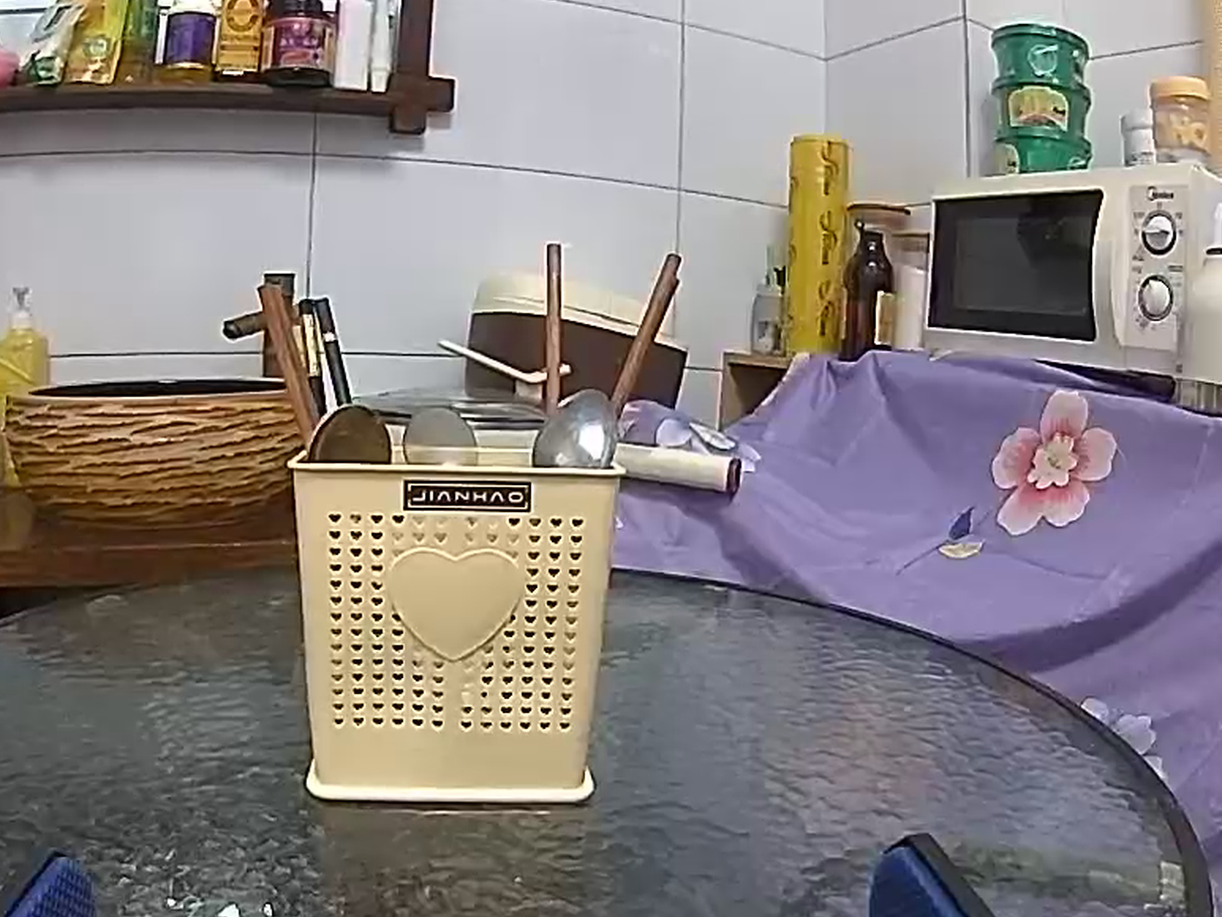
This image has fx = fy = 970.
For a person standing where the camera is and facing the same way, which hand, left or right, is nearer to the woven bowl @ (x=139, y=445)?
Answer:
left
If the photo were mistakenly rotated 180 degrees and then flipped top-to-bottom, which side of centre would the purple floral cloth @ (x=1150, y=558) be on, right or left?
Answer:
left
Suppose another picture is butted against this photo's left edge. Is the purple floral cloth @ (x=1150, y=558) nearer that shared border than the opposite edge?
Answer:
no
